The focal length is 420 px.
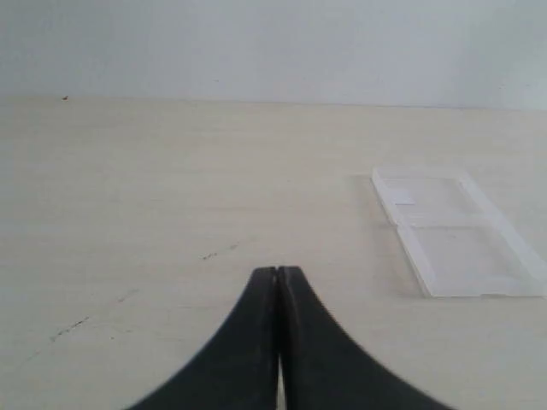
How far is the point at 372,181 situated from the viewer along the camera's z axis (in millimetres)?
502

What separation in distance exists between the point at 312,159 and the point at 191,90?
245mm

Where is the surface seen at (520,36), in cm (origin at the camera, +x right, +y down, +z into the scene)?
(36.7, -22.1, 62.7)

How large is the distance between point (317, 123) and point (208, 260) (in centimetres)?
32.0

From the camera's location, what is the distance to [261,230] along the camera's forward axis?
41.7cm

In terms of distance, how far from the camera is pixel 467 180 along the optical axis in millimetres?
514

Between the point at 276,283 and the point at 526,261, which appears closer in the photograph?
the point at 276,283

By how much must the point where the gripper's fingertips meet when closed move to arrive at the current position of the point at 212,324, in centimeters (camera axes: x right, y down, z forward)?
(-4.7, 7.4, 20.3)

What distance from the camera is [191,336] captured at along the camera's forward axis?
313mm

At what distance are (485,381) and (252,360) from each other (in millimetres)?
292

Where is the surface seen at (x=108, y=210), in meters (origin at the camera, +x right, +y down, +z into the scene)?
(-0.165, 0.025, 0.429)

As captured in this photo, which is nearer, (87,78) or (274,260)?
(274,260)

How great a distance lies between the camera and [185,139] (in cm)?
56.2

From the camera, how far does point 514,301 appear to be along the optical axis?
359mm

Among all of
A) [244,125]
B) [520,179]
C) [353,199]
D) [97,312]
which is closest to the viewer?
[97,312]

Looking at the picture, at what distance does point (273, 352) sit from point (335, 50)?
23.62 inches

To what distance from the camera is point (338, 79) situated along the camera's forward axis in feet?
2.16

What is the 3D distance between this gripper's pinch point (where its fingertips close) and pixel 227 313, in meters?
0.23

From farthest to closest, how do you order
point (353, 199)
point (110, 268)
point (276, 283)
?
point (353, 199), point (110, 268), point (276, 283)

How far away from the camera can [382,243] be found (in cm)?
41.0

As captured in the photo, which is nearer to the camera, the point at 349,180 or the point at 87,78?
the point at 349,180

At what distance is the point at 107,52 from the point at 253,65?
21.3 cm

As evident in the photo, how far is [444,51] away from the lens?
637 millimetres

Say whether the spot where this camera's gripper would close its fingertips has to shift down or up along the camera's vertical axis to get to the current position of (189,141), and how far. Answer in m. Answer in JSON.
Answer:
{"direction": "up", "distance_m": 0.091}

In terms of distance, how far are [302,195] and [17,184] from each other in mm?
308

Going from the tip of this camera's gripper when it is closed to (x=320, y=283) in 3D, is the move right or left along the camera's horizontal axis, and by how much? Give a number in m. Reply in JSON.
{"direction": "right", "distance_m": 0.041}

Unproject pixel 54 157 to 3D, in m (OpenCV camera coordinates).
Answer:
(-0.259, -0.034, 0.506)
